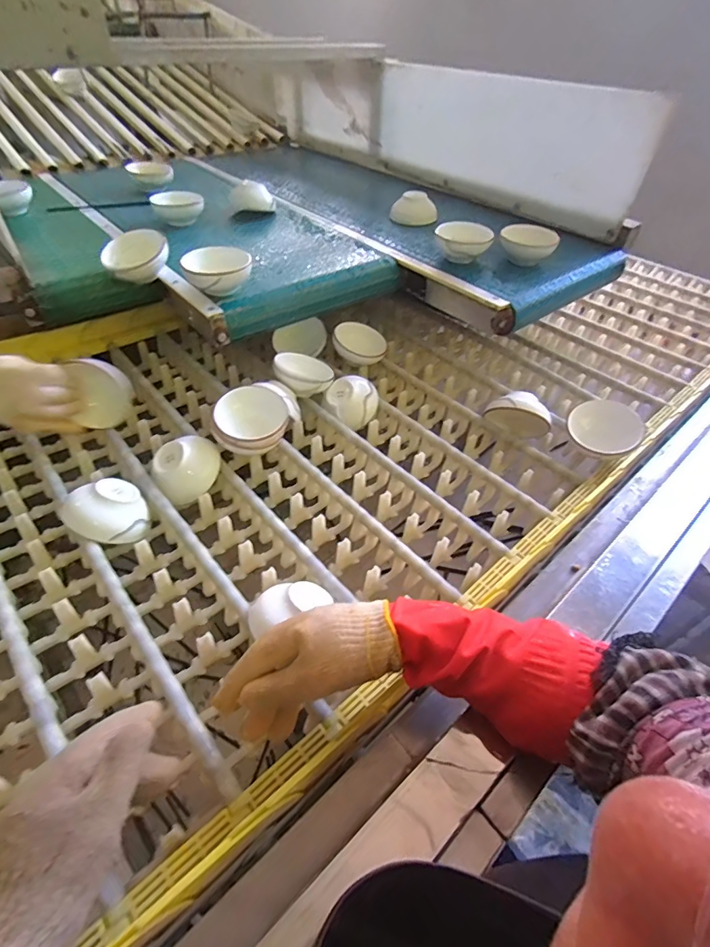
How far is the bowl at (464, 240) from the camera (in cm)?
86.1
